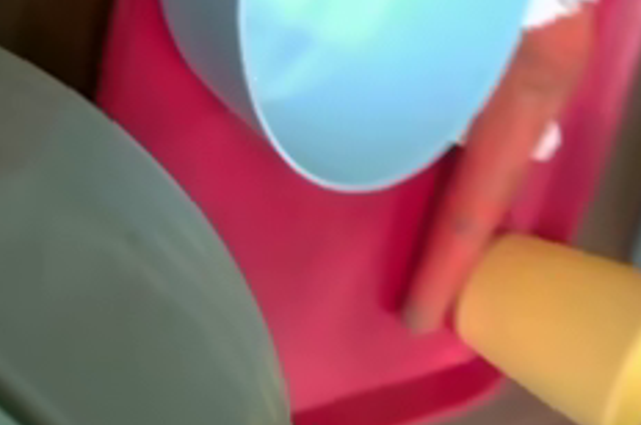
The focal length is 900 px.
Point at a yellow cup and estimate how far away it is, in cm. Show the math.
Pixel: (581, 321)
Edge pixels: (536, 394), (610, 261)
Span in pixels = sqrt((610 - 536)**2 + (394 - 261)**2) = 152 px
Real span ~ 6.2 cm
Depth = focal length * real span / span in pixels = 900 * 6.2 / 152 = 36.7 cm
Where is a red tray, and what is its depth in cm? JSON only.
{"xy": [324, 241], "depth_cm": 31.5}
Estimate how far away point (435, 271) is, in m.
0.346
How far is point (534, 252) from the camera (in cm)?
38.3
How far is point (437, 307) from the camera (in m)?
0.353
